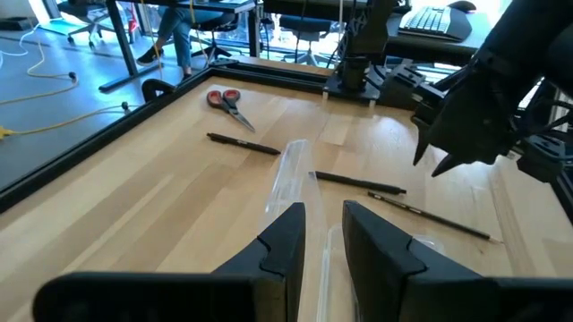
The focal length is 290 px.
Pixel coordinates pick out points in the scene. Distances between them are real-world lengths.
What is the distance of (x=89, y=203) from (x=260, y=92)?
0.439 meters

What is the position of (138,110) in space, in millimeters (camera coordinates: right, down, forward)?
(-311, -111, 594)

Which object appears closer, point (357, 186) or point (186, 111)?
point (357, 186)

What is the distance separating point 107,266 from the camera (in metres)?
0.325

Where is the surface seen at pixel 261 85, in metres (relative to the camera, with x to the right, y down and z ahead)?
(-0.071, -0.204, 0.748)

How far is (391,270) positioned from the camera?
63 millimetres

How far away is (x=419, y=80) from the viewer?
1.070 ft

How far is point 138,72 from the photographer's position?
334.0 cm

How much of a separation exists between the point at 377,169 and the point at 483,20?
1028mm

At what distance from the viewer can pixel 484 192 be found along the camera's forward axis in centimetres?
44.4

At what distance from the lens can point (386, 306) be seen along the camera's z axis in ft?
0.218

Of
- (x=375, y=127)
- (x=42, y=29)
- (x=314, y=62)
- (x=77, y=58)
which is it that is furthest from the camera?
(x=42, y=29)

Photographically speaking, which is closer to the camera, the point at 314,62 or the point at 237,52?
the point at 314,62

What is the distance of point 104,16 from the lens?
13.957 feet

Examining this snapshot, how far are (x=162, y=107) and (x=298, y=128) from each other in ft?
1.004

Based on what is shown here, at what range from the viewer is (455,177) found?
0.473 metres

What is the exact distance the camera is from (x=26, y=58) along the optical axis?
12.340ft

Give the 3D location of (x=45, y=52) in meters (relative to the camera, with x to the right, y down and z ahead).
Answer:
(-3.388, -1.556, 3.982)

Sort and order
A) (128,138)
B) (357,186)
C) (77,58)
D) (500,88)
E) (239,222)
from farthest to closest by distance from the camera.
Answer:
1. (77,58)
2. (128,138)
3. (357,186)
4. (239,222)
5. (500,88)

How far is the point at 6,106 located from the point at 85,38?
2457 mm

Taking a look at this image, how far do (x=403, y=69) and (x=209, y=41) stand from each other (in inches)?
141.61

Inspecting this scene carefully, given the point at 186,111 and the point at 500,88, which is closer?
the point at 500,88

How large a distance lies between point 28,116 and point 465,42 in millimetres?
3367
